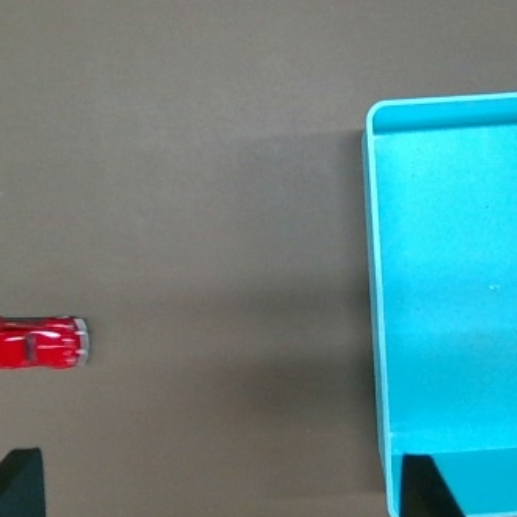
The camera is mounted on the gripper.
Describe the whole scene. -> A red toy car sits at the left edge of a plain grayish-brown surface, and an empty bright blue tray or bin is on the right, both partly out of frame. Two dark gripper fingertips show along the bottom of the photo.
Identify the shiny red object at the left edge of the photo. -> It is a small red toy car, partly cut off by the edge of the photo.
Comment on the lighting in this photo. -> The lighting is fairly soft, with broad, blurry shadows falling across the surface.
Tell me how far the end effector's fingertips are from the toy @ <22, 343>. Use metres. -> The toy @ <22, 343> lies roughly 0.424 meters from the fingertips.
